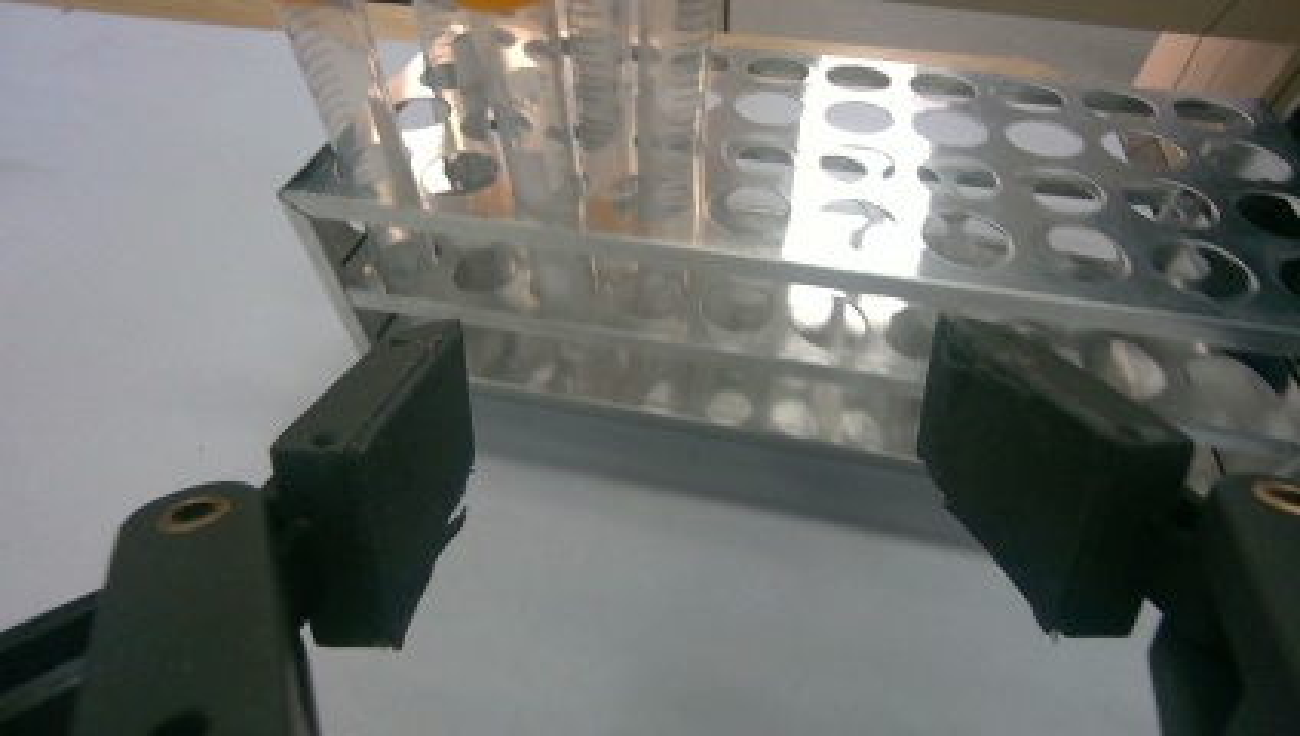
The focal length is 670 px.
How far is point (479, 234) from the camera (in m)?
0.152
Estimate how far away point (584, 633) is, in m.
0.160
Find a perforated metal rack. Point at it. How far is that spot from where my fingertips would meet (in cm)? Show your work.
Where the fingertips would meet: pixel (702, 406), depth ≈ 11.2 cm
Perforated metal rack: pixel (1077, 213), depth ≈ 15.0 cm
Forward = object depth - fingertip depth = 15.0 - 11.2 = 3.8 cm
Right of the fingertips ≈ 8.8 cm
Down from the fingertips ≈ -4.1 cm
Straight-line distance = sqrt(forward^2 + right^2 + down^2) = sqrt(3.8^2 + 8.8^2 + (-4.1)^2) = 10.4 cm
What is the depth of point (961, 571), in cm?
16.9
